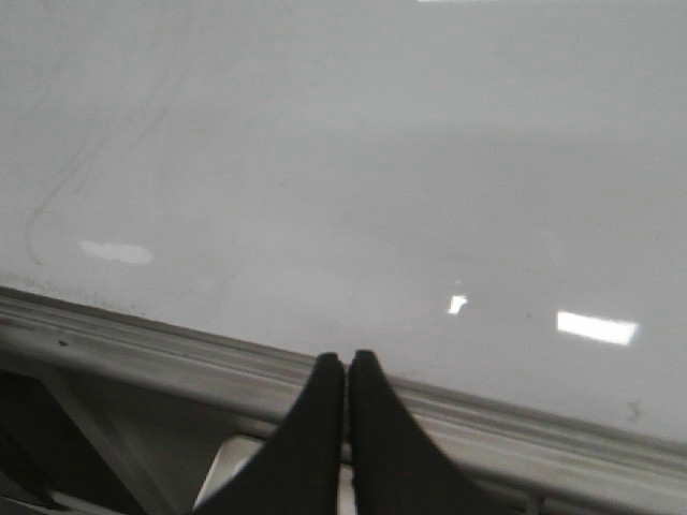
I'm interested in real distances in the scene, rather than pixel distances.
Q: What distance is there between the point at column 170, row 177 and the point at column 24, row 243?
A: 6.8 cm
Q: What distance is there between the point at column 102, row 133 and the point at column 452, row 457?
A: 16.7 cm
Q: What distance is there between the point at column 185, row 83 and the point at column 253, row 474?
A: 15.6 cm
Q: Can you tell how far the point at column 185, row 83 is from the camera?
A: 18.9 cm
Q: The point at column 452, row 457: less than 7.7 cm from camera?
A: no
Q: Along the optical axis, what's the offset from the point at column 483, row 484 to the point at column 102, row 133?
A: 3.1 cm
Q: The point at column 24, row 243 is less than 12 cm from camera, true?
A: no
